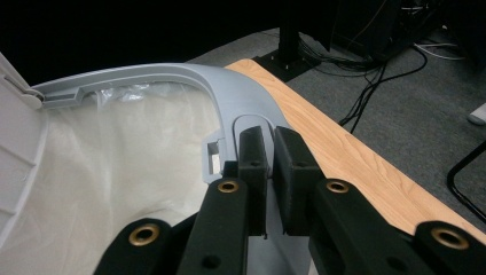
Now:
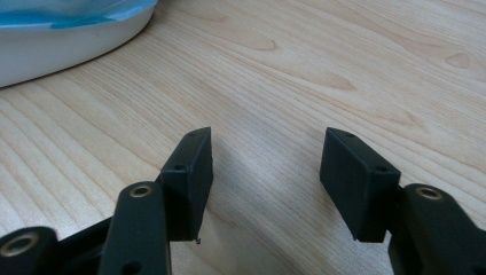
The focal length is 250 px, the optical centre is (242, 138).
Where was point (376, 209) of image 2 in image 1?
on the gripper
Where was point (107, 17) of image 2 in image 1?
out of view
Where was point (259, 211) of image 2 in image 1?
out of view
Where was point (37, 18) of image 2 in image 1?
out of view
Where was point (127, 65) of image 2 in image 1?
out of view
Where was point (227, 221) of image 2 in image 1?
out of view
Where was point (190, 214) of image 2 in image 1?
on the gripper
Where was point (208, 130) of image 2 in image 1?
on the gripper
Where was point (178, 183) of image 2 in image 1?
on the gripper
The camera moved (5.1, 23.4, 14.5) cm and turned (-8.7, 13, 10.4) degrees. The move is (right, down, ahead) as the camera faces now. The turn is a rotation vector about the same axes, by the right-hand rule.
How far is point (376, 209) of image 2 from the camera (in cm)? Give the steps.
In image 1: it moves with the camera, so can't triangulate
Depth ≈ 7.0 cm
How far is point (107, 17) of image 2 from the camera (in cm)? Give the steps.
In image 1: out of view, so can't triangulate
Depth ≈ 13.0 cm
